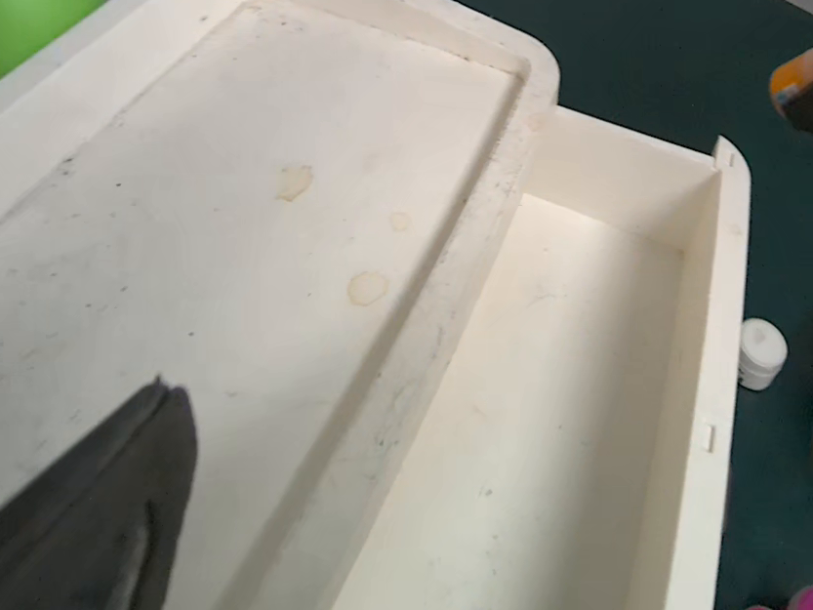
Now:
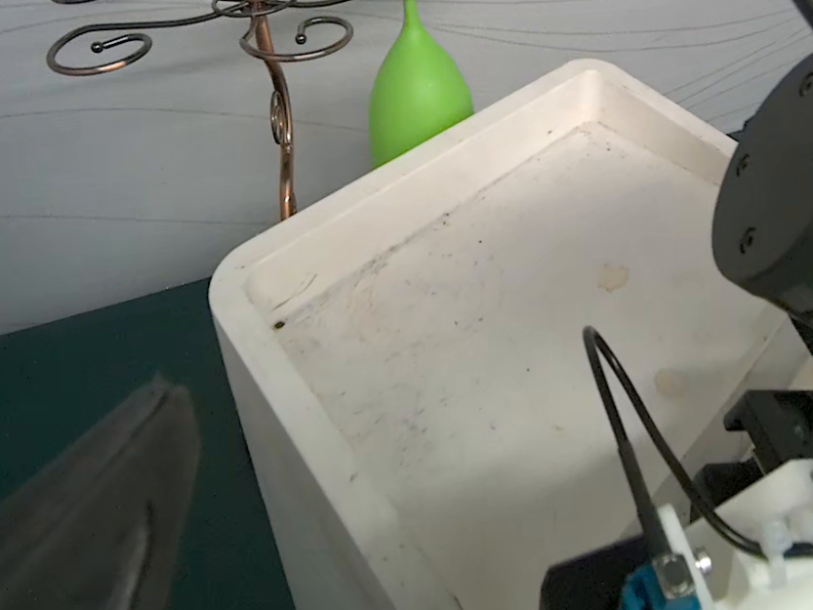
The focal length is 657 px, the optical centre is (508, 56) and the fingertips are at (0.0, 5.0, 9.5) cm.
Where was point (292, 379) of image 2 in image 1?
out of view
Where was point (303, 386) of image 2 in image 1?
out of view
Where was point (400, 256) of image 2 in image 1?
[0, 237]
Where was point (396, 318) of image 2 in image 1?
out of view
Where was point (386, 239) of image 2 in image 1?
out of view
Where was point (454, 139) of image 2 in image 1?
[52, 62]
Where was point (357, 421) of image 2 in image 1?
out of view
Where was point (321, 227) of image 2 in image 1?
out of view
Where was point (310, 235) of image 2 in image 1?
out of view
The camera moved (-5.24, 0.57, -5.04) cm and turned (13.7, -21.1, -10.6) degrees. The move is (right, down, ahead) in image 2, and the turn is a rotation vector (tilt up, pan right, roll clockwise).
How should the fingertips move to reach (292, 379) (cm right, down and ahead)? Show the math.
In image 1: out of view, so can't triangulate
Estimated depth: about 24.3 cm
Right of the camera: about -8.0 cm
Down from the camera: about 11.2 cm
From the fingertips = (right, down, depth) - fingertips = (-8.0, 11.2, 24.3) - (0.0, 5.0, 9.5) = (-8.0, 6.2, 14.8) cm
Is that point where the fingertips would close? no
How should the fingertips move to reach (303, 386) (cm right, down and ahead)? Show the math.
In image 1: out of view, so can't triangulate
Estimated depth: about 24.2 cm
Right of the camera: about -7.5 cm
Down from the camera: about 11.4 cm
From the fingertips = (right, down, depth) - fingertips = (-7.5, 11.4, 24.2) - (0.0, 5.0, 9.5) = (-7.5, 6.4, 14.7) cm
Is that point where the fingertips would close? no
